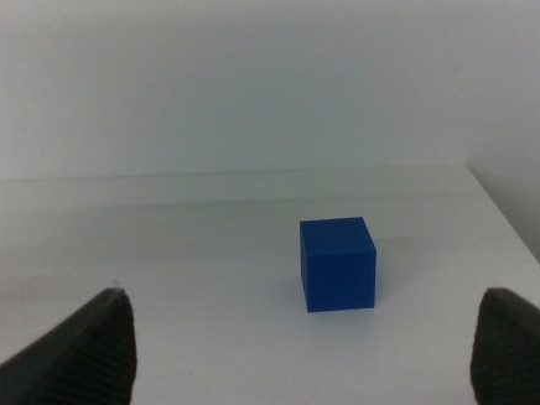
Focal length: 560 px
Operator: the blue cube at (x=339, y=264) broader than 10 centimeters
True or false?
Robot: false
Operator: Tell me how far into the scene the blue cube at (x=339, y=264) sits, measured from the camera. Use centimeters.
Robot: about 39.5 centimeters
